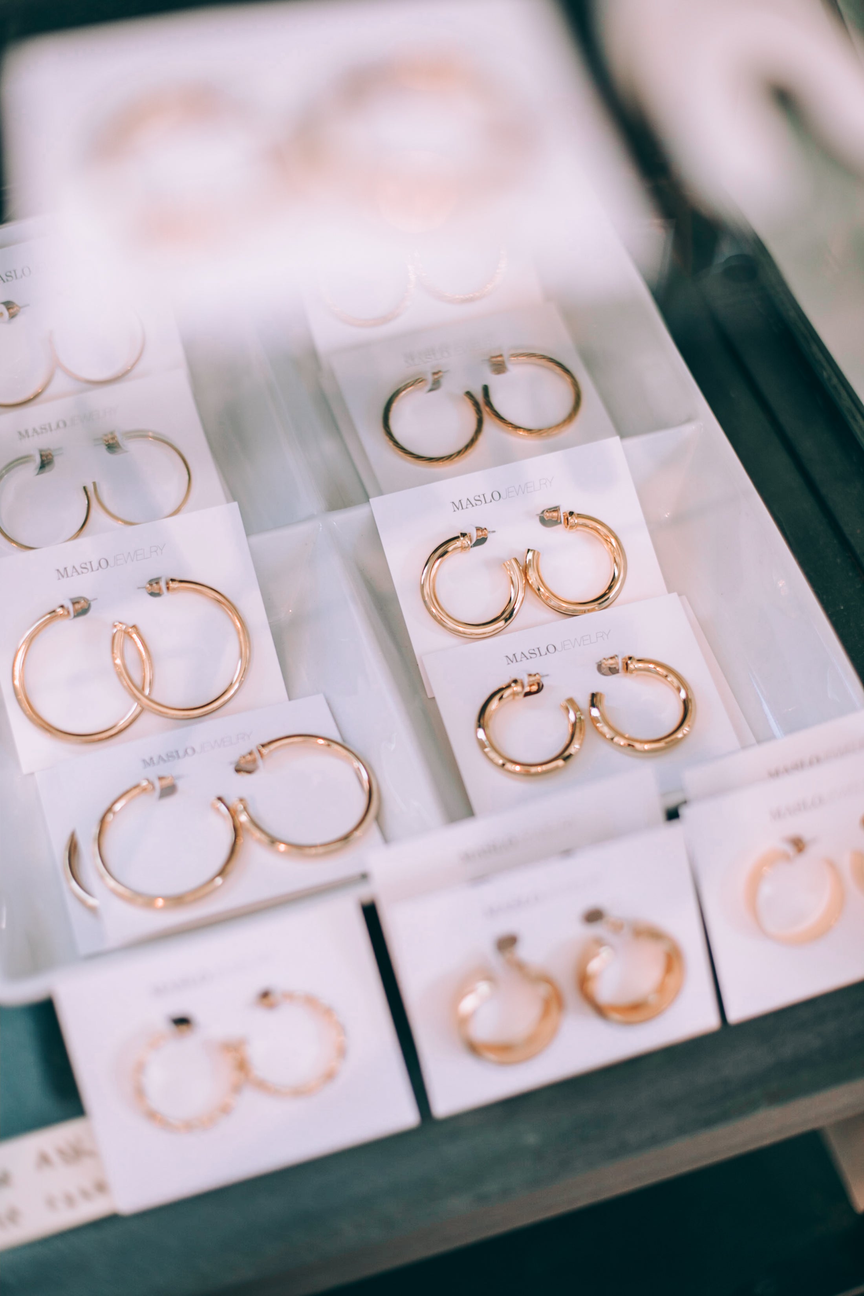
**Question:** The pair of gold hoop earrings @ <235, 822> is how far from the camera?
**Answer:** Approximately 14.0 inches.

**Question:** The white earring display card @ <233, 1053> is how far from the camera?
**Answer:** Approximately 12.5 inches.

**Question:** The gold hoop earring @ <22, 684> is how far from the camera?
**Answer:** Approximately 14.7 inches.

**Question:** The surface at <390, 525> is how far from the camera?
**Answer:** Approximately 15.4 inches.

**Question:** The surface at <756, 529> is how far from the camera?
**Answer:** Approximately 15.2 inches.

